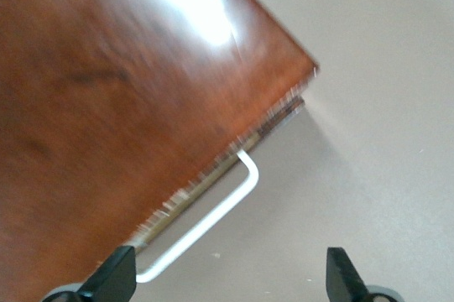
Hey, is the hand aimed at the handle to within about 5 cm?
a: No b: Yes
Answer: a
How far ahead along the tool axis is the handle from the TCP?
a: 5.5 cm b: 14.2 cm c: 8.8 cm
Answer: b
